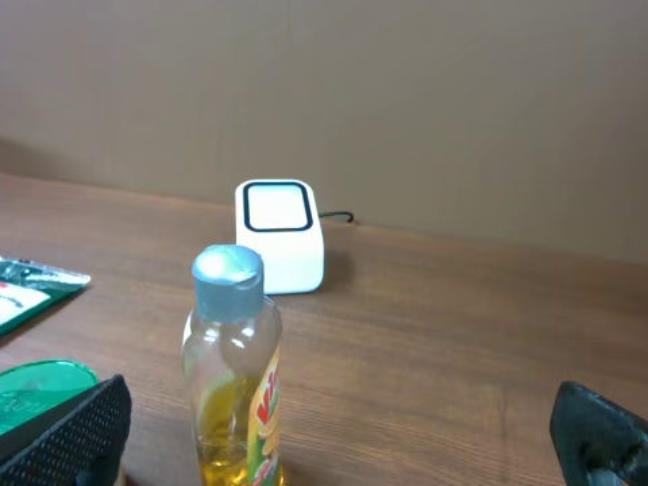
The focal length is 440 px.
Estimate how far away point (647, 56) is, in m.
0.485
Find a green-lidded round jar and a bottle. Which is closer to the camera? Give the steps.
Green-lidded round jar: pixel (35, 385), depth: about 22.4 cm
Bottle: pixel (232, 331), depth: about 19.6 cm
Compare the depths: 19.6 < 22.4
Closer to the camera: bottle
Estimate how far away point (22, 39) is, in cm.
64.0
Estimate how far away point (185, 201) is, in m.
0.674
